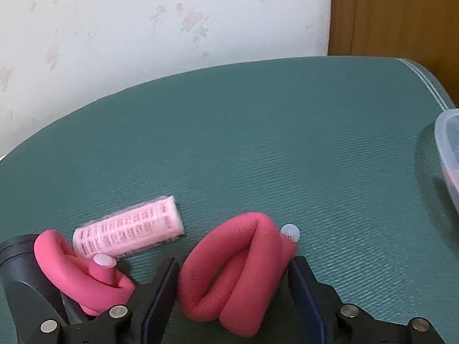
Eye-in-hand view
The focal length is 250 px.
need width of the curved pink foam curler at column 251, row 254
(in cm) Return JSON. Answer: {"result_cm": 4.1}
